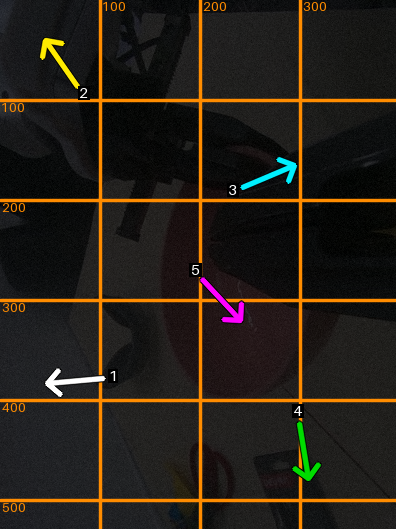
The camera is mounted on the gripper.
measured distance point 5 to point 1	0.661 metres
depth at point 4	0.337 metres
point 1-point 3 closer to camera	Point 3
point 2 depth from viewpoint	0.098 metres
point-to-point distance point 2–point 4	0.410 metres
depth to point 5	0.202 metres
